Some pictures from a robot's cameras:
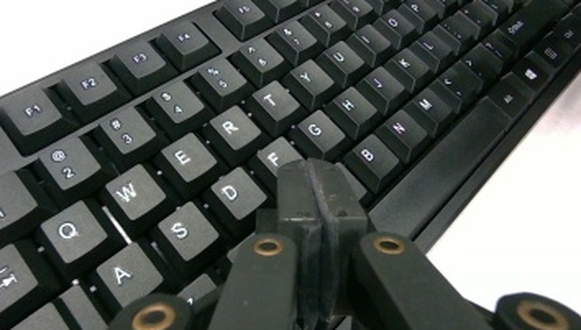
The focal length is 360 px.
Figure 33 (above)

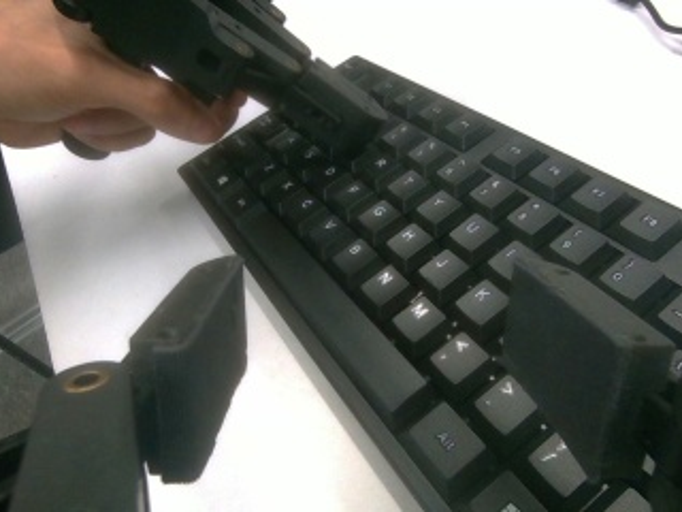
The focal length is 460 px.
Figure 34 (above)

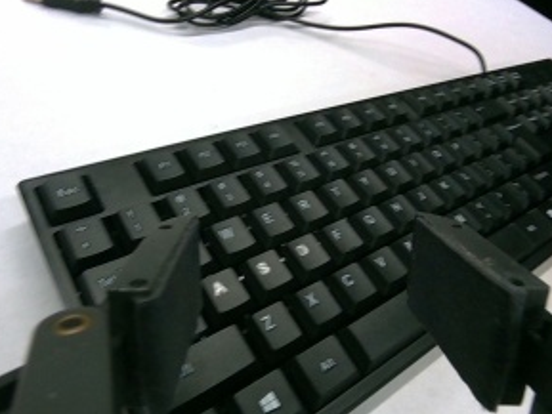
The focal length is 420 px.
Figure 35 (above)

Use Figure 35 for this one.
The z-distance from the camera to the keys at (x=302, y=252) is 16.2 cm.
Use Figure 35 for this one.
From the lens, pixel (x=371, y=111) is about 23.5 cm away.
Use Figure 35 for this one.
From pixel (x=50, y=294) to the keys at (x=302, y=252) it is 9.4 cm.
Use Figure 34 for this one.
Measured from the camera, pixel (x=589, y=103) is 23.1 cm away.
